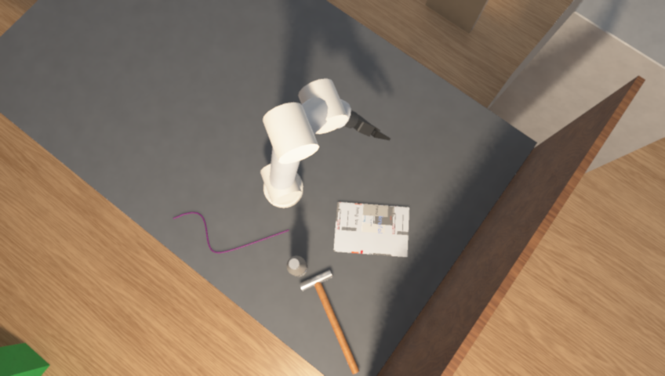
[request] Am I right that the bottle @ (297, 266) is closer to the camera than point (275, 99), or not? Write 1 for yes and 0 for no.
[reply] 1
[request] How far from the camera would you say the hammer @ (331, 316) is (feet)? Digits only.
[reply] 4.8
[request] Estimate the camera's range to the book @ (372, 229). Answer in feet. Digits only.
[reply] 5.0
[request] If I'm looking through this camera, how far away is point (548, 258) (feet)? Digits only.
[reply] 8.0
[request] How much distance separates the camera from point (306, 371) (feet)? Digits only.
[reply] 7.5
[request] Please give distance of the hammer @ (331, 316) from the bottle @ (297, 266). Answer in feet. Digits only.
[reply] 0.9
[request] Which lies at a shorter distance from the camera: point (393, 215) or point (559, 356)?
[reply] point (393, 215)
